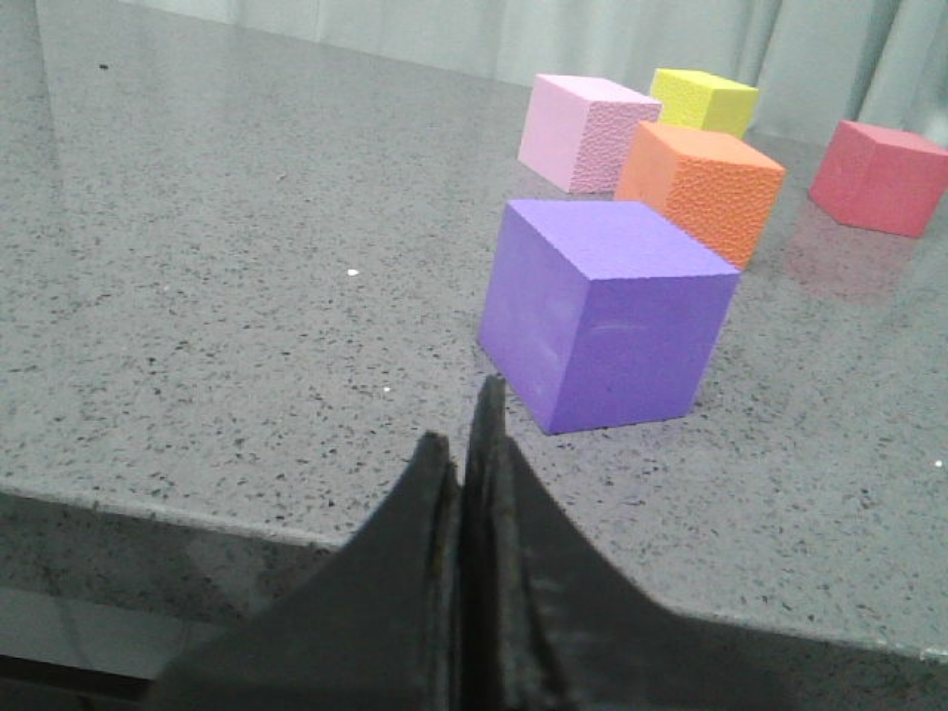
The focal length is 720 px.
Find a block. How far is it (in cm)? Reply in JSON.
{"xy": [608, 304], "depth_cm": 22.2}
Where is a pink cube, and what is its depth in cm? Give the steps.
Position in the image: (880, 181)
Endpoints: (870, 229), (890, 129)
Size in pixels = √((890 − 870)² + (229 − 129)²) = 102 px
Actual size ≈ 7.3 cm
Distance from the camera = focal length × actual size ÷ size in pixels = 720 × 7.3 ÷ 102 = 51.5 cm
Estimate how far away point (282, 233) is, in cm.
34.2
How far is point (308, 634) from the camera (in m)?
0.06
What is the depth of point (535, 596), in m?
0.07
